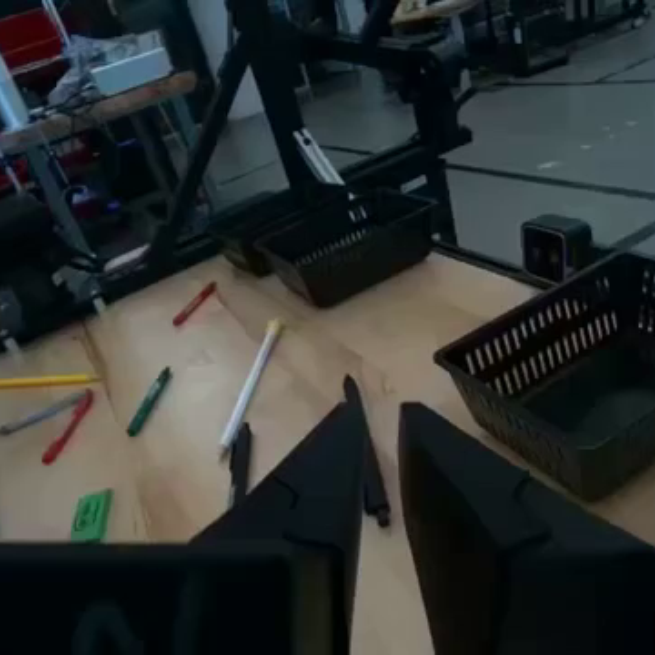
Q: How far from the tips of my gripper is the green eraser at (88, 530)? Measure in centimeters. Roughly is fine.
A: 32 centimeters
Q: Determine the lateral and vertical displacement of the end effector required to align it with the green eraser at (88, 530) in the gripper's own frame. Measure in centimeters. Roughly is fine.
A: 16 centimeters to the left, 18 centimeters down
